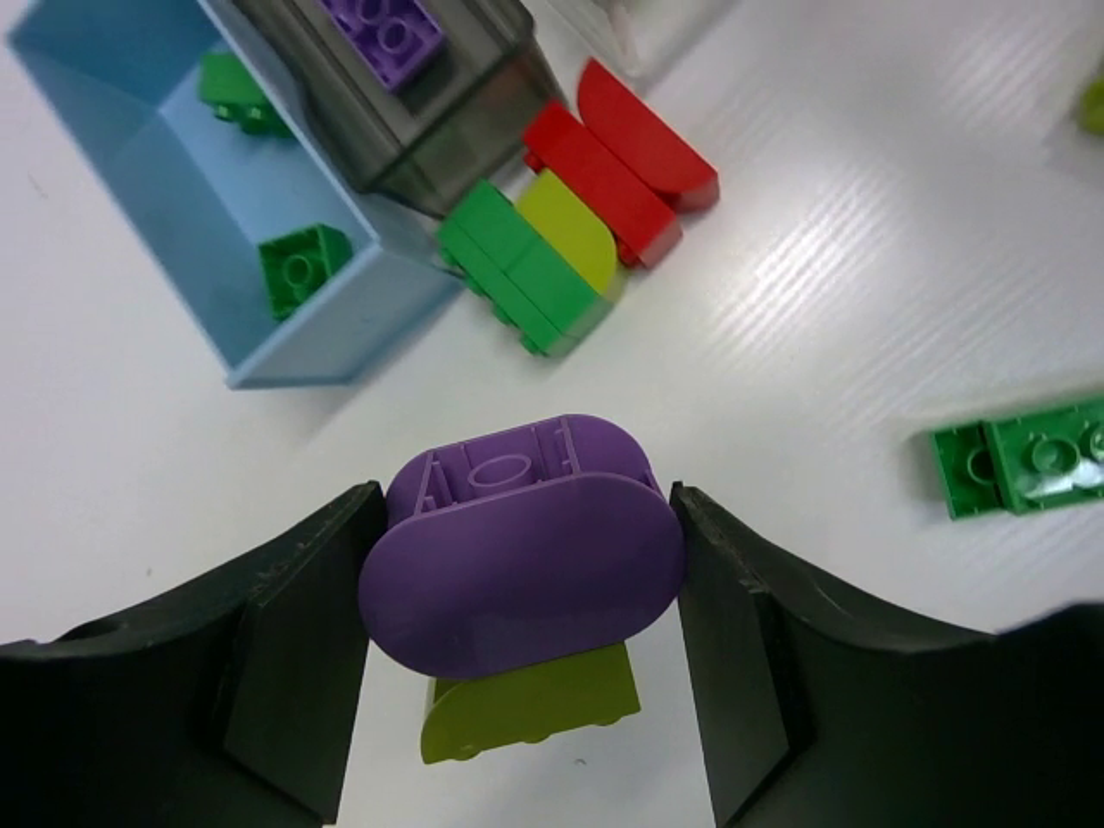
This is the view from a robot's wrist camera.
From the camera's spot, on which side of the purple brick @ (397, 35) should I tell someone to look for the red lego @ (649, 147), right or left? right
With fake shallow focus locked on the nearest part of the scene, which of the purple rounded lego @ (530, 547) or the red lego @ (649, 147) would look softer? the red lego
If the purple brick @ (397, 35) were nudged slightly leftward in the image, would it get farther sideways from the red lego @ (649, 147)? yes
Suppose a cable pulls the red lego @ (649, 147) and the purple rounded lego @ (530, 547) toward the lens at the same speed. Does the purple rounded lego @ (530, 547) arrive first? yes
